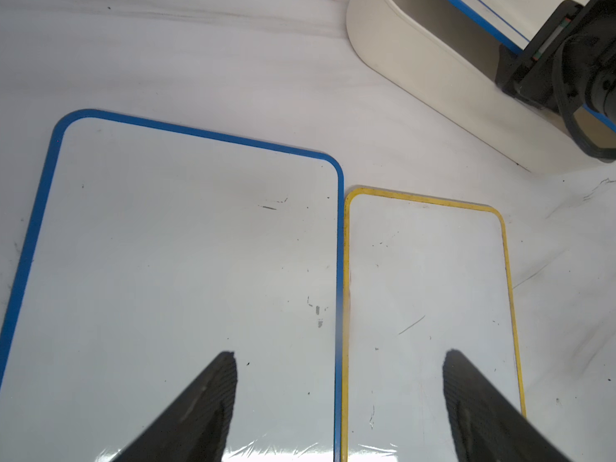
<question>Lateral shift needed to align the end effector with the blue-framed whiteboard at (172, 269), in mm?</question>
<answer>Left: 123 millimeters</answer>
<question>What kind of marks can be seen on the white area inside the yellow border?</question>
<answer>It has a few thin, dark scratch-like marks.</answer>
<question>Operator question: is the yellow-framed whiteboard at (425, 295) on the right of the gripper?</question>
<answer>Yes</answer>
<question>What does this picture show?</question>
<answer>Two dark gripper fingers reach over a pale surface with two bordered white panels side by side, and a cream-coloured object with a black part sits in the upper corner.</answer>
